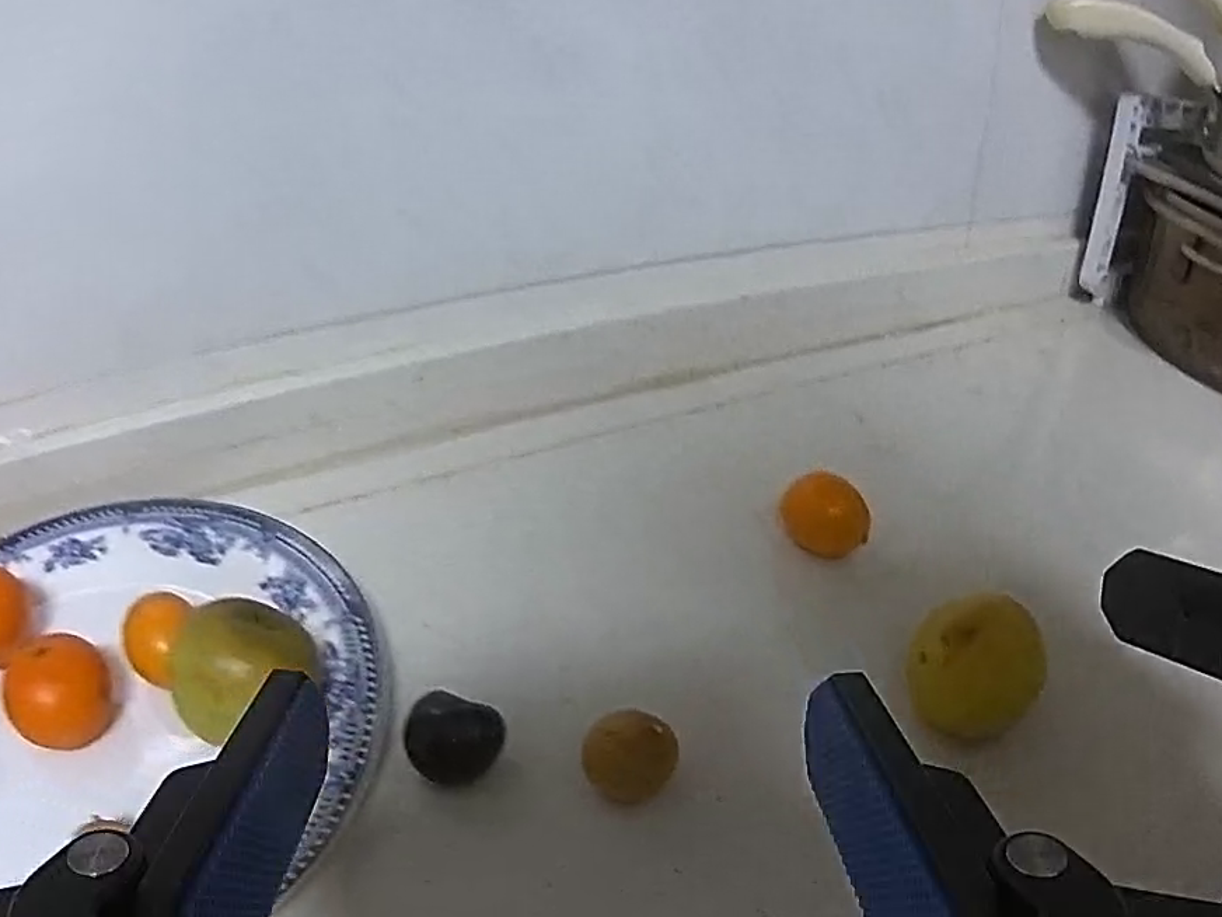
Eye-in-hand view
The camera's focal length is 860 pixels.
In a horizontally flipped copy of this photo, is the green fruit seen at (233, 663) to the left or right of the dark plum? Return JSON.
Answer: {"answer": "right"}
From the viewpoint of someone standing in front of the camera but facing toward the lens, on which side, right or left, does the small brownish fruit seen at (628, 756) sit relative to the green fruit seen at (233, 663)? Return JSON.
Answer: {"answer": "left"}
